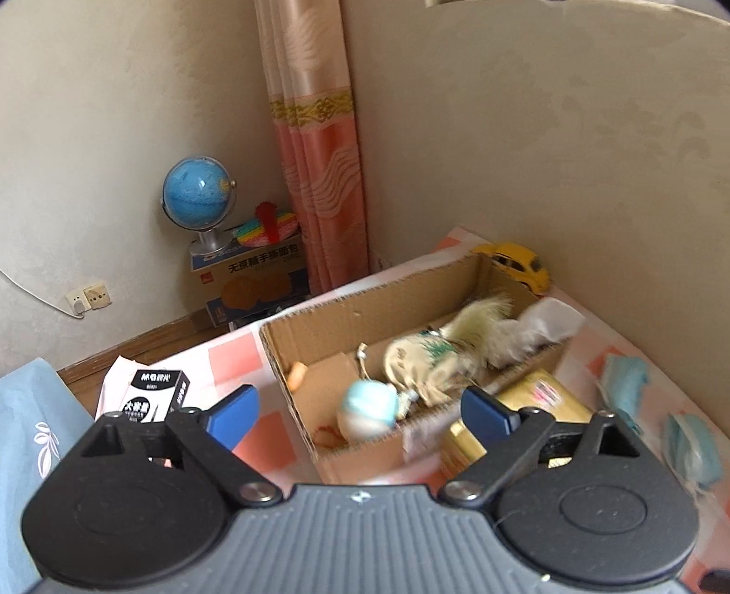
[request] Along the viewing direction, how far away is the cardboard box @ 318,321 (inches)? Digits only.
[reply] 11.8
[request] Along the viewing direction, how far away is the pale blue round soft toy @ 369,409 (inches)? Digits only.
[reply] 9.0
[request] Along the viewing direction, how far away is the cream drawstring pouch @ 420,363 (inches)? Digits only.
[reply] 11.5
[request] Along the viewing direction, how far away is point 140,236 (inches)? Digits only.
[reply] 37.4
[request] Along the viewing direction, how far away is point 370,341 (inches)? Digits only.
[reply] 13.2
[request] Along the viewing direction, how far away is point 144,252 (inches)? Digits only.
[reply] 38.7
